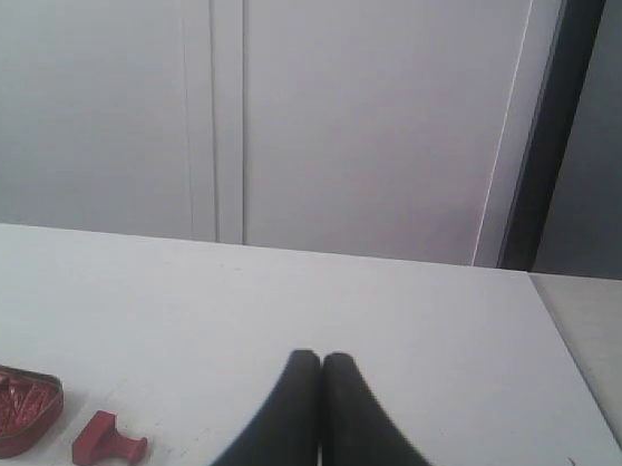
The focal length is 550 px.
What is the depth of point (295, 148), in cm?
102.3
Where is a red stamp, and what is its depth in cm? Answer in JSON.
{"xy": [107, 443], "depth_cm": 48.4}
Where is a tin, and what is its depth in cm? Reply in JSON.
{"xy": [9, 409], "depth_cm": 49.2}
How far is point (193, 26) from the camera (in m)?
0.953
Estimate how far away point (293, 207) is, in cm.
106.6
